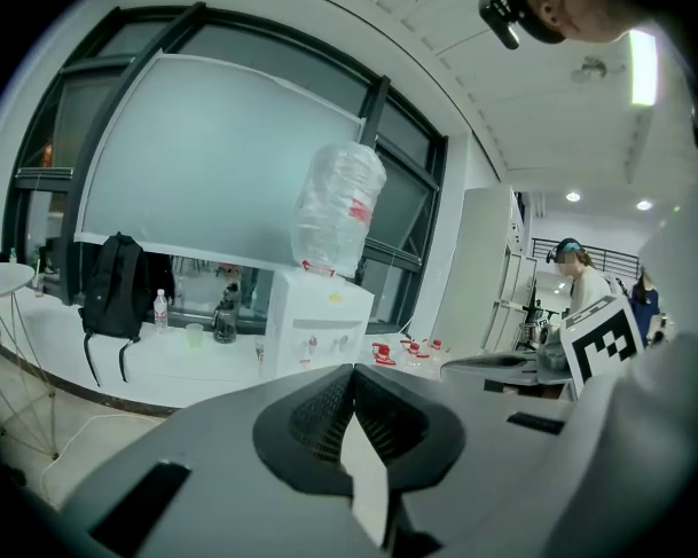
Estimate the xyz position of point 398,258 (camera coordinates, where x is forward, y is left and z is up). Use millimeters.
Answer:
(1399, -408, 171)

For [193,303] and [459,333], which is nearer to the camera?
[193,303]

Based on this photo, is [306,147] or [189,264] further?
[306,147]

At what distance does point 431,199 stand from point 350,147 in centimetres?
137.7

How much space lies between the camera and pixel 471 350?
1.09 m

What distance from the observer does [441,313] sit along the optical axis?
53.64 inches

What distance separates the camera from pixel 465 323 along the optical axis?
117.6 centimetres

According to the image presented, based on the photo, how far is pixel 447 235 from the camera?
1412mm

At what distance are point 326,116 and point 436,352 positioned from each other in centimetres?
184.7

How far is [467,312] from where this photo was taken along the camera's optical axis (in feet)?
3.90

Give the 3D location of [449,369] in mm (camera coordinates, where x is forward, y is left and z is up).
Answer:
(156, -106, -96)

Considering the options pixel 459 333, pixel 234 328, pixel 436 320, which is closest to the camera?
pixel 234 328

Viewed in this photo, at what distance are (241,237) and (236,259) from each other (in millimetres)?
125

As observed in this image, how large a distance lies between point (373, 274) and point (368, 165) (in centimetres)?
127.6

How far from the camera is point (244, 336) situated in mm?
865

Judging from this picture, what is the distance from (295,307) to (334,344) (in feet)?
0.73

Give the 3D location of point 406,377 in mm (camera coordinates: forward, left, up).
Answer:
(89, -33, -57)

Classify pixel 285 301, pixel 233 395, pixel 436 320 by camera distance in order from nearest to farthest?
pixel 233 395 → pixel 285 301 → pixel 436 320

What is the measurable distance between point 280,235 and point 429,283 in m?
1.30

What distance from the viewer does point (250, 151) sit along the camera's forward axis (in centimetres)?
77.2

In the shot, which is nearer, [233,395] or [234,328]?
[233,395]

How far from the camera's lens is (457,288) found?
1.28 metres

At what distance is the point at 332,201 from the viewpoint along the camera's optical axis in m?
0.49
